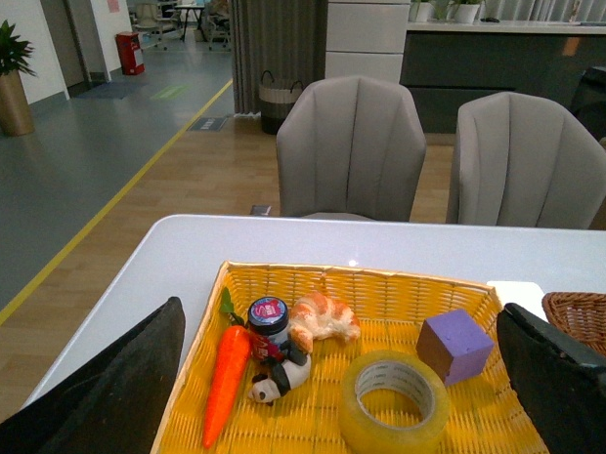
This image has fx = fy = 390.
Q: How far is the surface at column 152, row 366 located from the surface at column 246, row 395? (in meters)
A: ~0.391 m
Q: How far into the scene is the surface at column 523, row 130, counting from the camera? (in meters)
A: It's roughly 0.969 m from the lens.
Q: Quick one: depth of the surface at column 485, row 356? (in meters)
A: It's 0.443 m away.
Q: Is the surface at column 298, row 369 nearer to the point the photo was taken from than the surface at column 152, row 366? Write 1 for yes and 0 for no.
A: 0
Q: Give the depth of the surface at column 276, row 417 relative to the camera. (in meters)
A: Its depth is about 0.418 m.
